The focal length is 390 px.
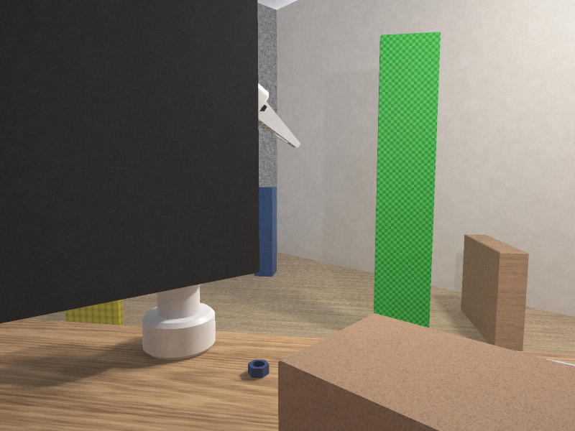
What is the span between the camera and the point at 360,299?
2.59 meters

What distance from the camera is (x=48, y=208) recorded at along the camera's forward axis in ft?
0.65

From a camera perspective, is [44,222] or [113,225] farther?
[113,225]

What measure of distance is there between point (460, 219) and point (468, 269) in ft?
1.89

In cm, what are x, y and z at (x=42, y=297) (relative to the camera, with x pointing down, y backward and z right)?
(4.2, -19.8, -12.4)

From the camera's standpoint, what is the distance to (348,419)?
0.20 m

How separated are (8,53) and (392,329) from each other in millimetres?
273

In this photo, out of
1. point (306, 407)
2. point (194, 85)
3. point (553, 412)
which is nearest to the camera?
point (553, 412)

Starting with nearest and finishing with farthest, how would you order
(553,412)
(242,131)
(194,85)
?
1. (553,412)
2. (194,85)
3. (242,131)

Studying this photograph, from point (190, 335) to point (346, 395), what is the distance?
202 millimetres

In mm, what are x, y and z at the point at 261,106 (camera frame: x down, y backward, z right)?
(-184, -657, -43)

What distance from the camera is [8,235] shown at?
187mm

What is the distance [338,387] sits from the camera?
0.20 m

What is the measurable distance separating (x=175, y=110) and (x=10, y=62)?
0.08 m

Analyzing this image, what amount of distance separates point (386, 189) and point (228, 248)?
168.3 cm

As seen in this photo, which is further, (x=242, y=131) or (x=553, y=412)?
(x=242, y=131)

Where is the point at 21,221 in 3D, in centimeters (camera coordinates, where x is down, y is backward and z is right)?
(0.3, -19.0, -12.9)

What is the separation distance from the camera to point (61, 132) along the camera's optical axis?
0.20m

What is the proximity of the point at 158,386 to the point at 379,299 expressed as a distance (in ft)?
5.65

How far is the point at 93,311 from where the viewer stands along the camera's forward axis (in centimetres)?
186.8

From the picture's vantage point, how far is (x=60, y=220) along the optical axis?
7.89 inches

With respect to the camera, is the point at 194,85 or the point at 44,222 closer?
the point at 44,222

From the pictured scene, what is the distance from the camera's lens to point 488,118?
2.55 meters
